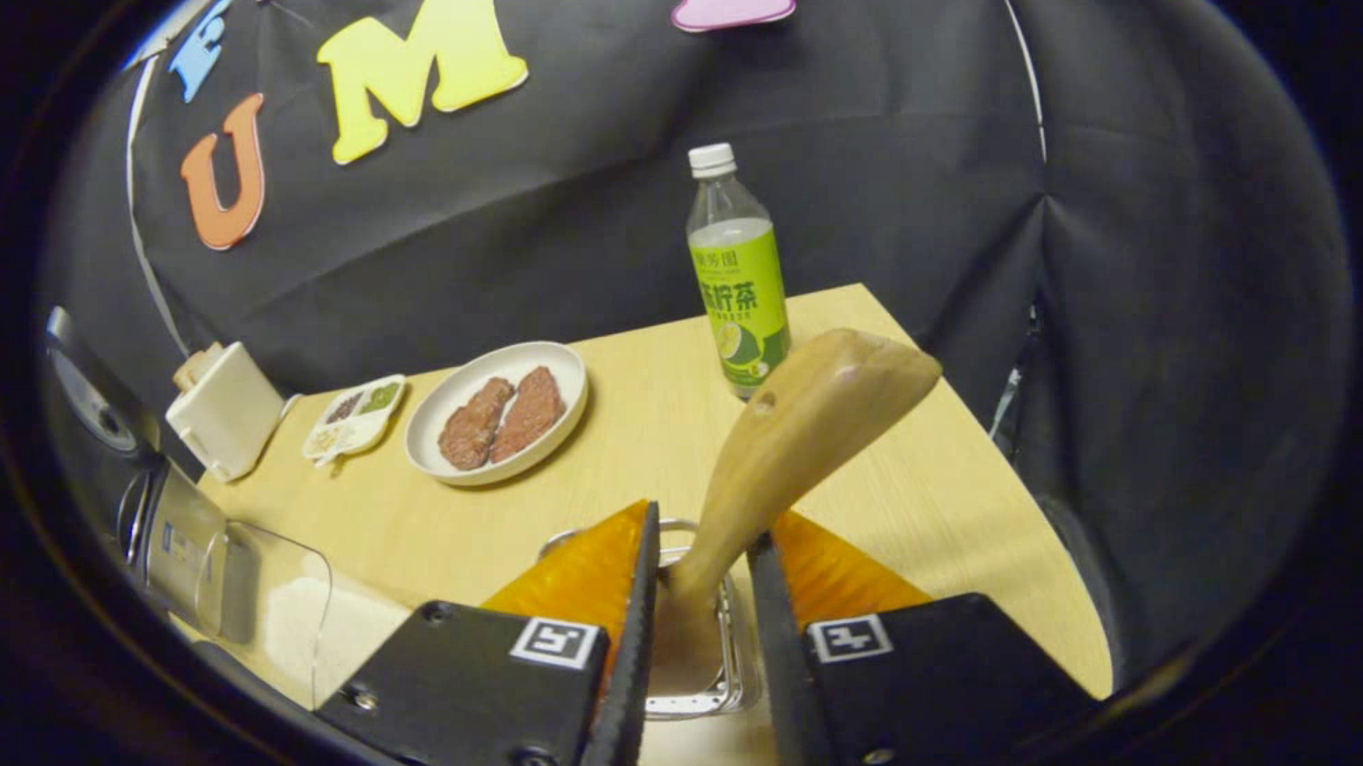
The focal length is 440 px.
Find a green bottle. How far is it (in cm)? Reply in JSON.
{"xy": [731, 237], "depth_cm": 27.9}
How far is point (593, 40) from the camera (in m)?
0.45
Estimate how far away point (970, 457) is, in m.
0.23
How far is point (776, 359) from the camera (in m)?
0.33
